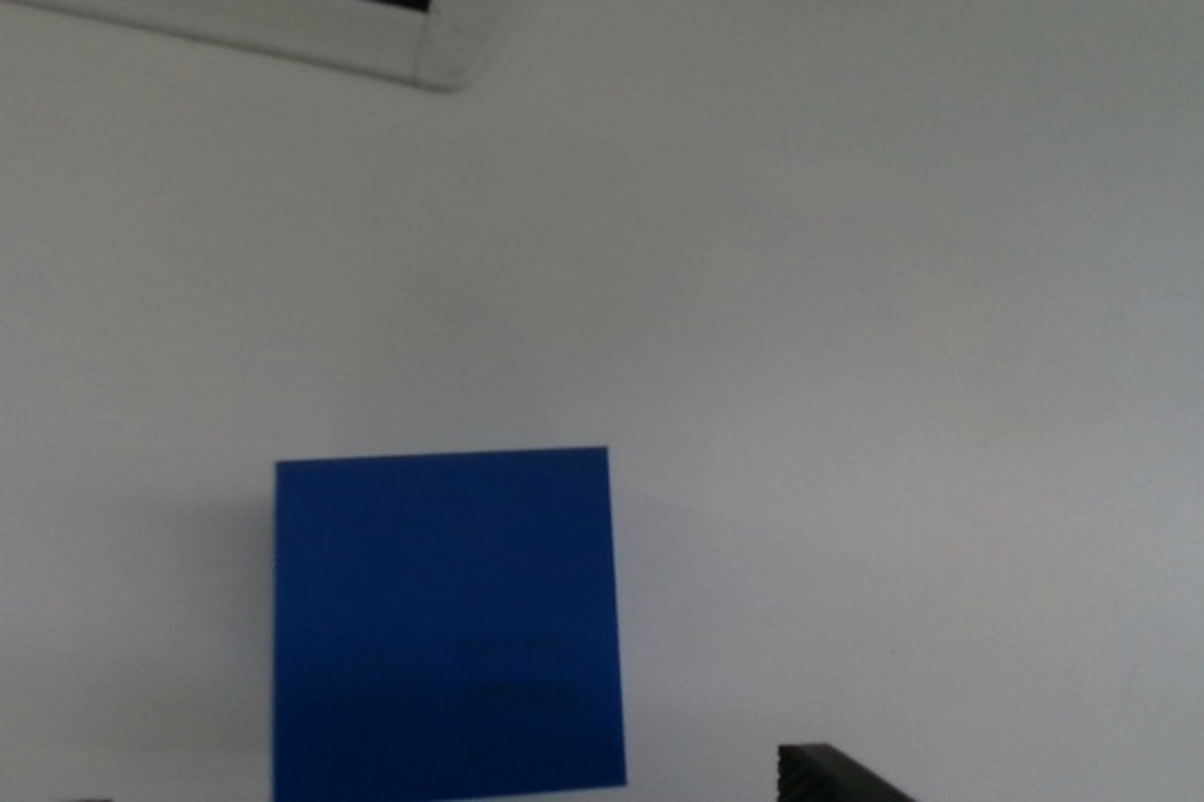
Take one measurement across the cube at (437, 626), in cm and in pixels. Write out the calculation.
True span ≈ 4.8 cm
Endpoints: (275, 634), (615, 619)
Span in pixels = √((615 - 275)² + (634 - 619)²) = 340 px
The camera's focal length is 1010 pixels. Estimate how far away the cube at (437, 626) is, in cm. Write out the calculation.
Depth = focal length × true span / span in pixels = 1010 × 4.8 / 340 = 14.3 cm
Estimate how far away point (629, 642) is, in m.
0.185
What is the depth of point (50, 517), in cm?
18.9
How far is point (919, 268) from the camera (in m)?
0.197
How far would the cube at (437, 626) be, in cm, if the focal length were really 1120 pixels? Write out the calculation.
Depth = focal length × true span / span in pixels = 1120 × 4.8 / 340 = 15.8 cm
